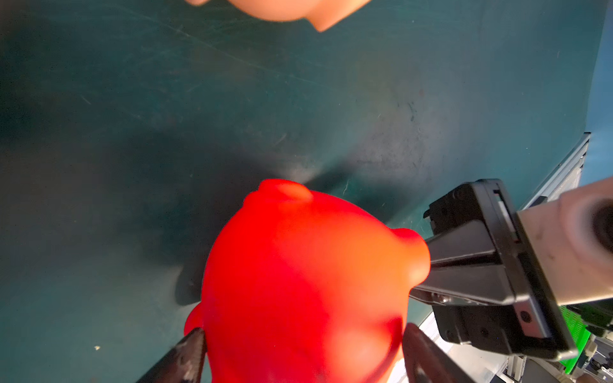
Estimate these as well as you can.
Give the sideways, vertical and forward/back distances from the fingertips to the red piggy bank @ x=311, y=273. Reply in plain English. To get to the red piggy bank @ x=311, y=273: 0.003 meters to the right, 0.027 meters up and 0.001 meters back.
